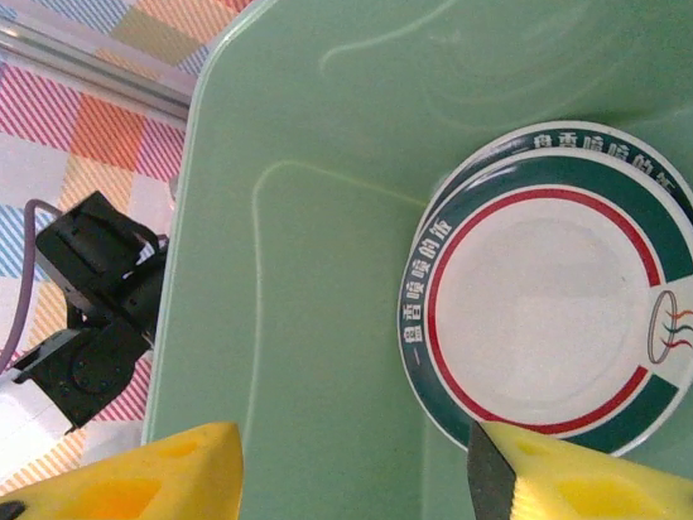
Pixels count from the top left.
**Question:** Has pixel <347, 394> got more than 73 cm of space between it and the camera? (Y/N)
**Answer:** N

**Question:** I want to know how far pixel <322, 408> is from the camera. Round it.
**Answer:** 29 cm

**Question:** please estimate depth for pixel <571, 138>
Round it.
**Answer:** 28 cm

**Question:** Pixel <385, 391> further away than pixel <244, 326>? (Y/N)
**Answer:** Y

**Question:** What depth would a depth sensor at the camera report for the stacked plates located at <543, 322>? Round it.
**Answer:** 28 cm

**Question:** Pixel <616, 463> or pixel <298, 215>, farther from camera?
**Answer:** Pixel <298, 215>

